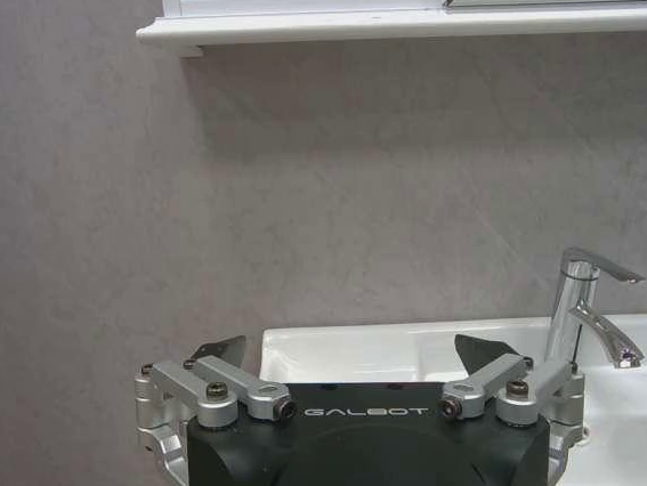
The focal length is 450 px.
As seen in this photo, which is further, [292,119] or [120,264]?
[120,264]

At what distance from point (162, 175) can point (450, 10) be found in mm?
387

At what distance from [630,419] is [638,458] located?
0.05 meters

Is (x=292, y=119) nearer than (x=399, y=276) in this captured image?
Yes

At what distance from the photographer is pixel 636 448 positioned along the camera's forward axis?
21.56 inches

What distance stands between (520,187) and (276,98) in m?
0.34

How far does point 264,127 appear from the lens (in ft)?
1.84

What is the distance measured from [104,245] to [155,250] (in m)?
0.07

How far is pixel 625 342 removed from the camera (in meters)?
0.47

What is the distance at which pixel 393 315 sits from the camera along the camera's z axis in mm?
640

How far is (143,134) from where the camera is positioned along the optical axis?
565mm

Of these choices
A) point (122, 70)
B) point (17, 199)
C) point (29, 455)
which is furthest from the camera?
point (29, 455)

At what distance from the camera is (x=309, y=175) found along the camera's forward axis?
58.0cm

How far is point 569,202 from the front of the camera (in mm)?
594

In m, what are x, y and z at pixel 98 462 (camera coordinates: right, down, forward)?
(-0.359, 0.351, 0.718)

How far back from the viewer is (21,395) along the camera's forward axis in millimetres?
680

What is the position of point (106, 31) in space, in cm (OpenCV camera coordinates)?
(-25.7, -25.1, 53.1)

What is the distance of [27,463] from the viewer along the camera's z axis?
71.9 centimetres

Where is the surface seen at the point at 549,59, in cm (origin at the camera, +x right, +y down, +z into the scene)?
(27.5, -22.3, 54.1)

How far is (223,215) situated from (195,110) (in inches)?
5.36

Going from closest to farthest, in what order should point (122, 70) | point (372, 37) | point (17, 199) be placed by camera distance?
point (372, 37) < point (122, 70) < point (17, 199)

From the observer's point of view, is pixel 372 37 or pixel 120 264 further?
pixel 120 264

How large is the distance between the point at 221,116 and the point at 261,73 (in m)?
0.07
